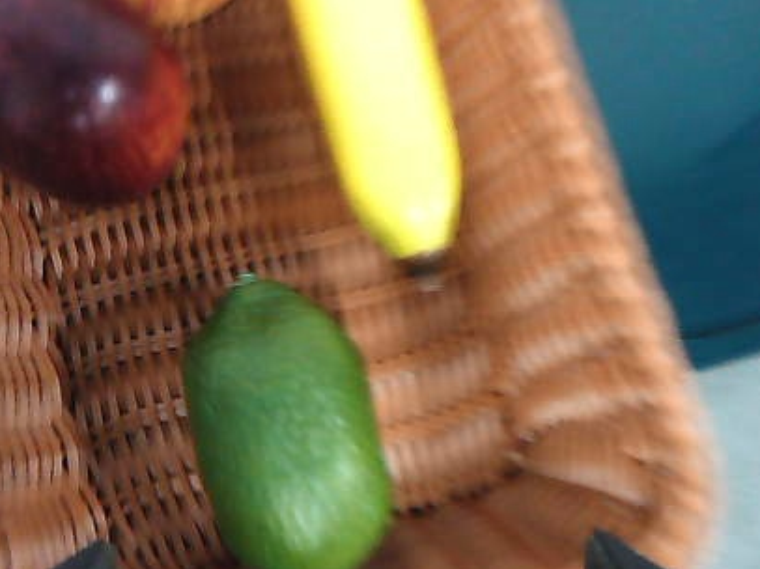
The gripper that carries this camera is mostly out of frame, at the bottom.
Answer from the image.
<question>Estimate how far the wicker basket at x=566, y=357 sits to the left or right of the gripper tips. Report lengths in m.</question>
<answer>0.061m to the right</answer>
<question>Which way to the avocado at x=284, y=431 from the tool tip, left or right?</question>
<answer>left</answer>
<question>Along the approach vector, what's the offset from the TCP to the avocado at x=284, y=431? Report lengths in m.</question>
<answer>0.086m</answer>
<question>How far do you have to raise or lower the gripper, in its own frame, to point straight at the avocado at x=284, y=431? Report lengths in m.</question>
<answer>0.021m down</answer>
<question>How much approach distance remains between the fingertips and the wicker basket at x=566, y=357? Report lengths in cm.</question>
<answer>12.6cm</answer>
